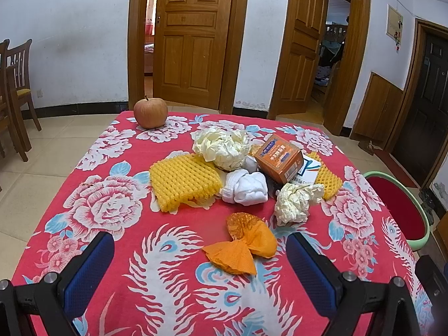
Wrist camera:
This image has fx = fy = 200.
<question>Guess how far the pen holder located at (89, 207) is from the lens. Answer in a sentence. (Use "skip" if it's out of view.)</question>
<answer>skip</answer>
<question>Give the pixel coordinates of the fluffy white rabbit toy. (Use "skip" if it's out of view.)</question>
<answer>skip</answer>
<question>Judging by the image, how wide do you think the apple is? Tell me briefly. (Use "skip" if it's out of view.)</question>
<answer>Something like 6.9 cm.</answer>
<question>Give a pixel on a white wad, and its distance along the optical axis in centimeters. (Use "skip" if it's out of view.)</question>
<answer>(247, 186), 22.2 cm</answer>
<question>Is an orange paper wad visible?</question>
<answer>yes</answer>
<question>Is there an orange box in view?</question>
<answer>yes</answer>
